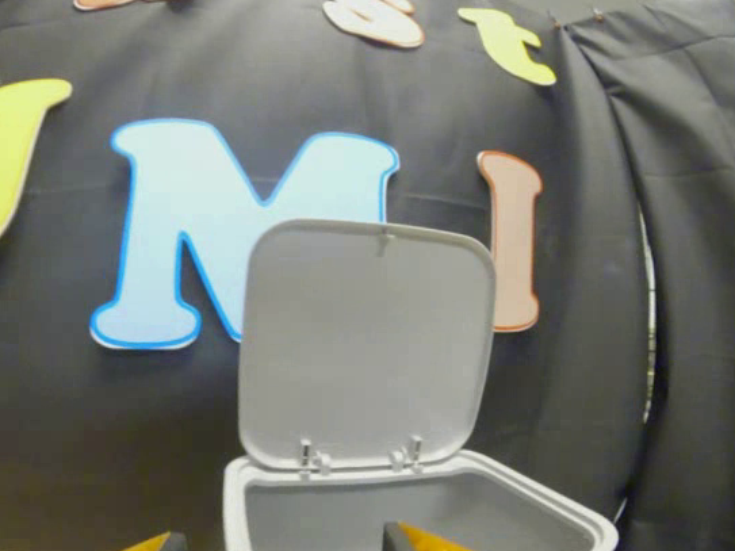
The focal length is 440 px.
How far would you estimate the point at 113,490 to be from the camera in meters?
0.422

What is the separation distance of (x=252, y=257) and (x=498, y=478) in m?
0.270

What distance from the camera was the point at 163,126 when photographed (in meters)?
0.511

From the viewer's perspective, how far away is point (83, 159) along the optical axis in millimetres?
467

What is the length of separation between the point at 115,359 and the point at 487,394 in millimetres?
574

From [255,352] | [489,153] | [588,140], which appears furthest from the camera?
[588,140]

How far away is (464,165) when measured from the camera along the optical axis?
2.379 feet

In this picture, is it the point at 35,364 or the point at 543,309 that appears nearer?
the point at 35,364

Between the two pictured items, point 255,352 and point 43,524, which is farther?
point 43,524

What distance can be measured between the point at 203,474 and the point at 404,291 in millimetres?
385

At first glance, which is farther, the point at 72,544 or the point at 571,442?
the point at 571,442

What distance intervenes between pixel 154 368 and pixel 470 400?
36.6cm

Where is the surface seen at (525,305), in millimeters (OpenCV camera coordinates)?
(283, 49, 734)

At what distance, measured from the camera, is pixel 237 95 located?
0.584 meters

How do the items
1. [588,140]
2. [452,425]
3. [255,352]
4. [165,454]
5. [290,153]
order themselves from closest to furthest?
[255,352] < [452,425] < [165,454] < [290,153] < [588,140]

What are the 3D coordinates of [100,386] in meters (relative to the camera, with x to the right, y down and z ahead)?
(-0.321, 0.146, 0.436)

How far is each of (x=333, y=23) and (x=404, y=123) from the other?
274mm

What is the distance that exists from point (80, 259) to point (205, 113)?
0.965 feet

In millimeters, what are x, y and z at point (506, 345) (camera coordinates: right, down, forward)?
(243, 126, 710)

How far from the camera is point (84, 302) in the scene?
44.2cm

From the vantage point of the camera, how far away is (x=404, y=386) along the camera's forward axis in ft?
1.147

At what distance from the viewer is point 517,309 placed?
0.725 metres

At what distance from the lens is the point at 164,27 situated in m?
0.564
